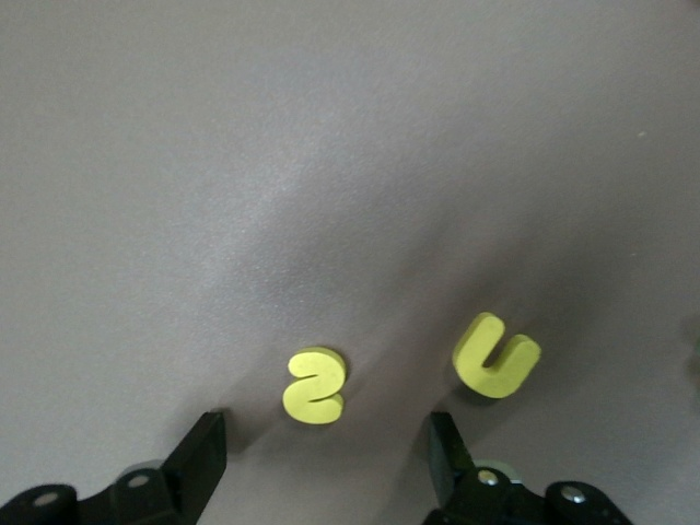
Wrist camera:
From the lens, pixel (594, 443) is about 14.6 centimetres away.
Weighing pixel (23, 502) against pixel (10, 273) for camera distance, the nearer is pixel (23, 502).
Between pixel (10, 273) and pixel (315, 229), the distance is 10.9 centimetres.
The distance between the lens and pixel (315, 229) is 14.4 centimetres.
The z-distance from the camera to pixel (540, 434) is 14.7 centimetres.
From where the picture was taken, pixel (63, 56) is about 14.1 centimetres away.
